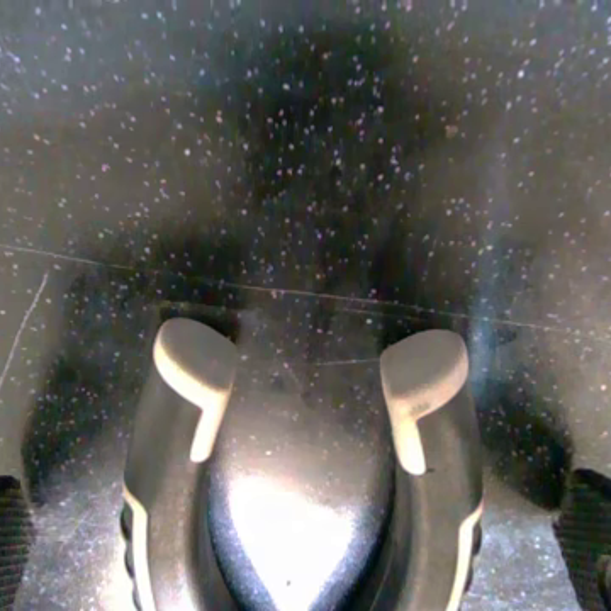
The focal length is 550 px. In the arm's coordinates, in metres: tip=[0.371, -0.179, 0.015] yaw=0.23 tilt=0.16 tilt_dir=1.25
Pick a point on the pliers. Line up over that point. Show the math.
Pliers: at (173, 459)
Going straight down, the gripper lands at: (281, 507)
Gap right in the picture ≈ -0.015 m
Gap up in the picture ≈ 0.021 m
Picture right, in the arm's axes = (cos(yaw), sin(yaw)) = (cos(0.23), sin(0.23)) = (0.974, 0.228)
Picture up, in the arm's axes = (-sin(yaw), cos(yaw)) = (-0.228, 0.974)
Move = gap right * picture right + gap up * picture up = -0.015 * (0.974, 0.228) + 0.021 * (-0.228, 0.974) = (-0.019, 0.017) m
New position = tip + move = (0.371, -0.179) + (-0.019, 0.017) = (0.352, -0.162) m
Length of the move = sqrt((-0.019)^2 + 0.017^2) = 0.025 m
Lined up to begin with (within 0.02 m)? 0.025 >= 0.02, so no
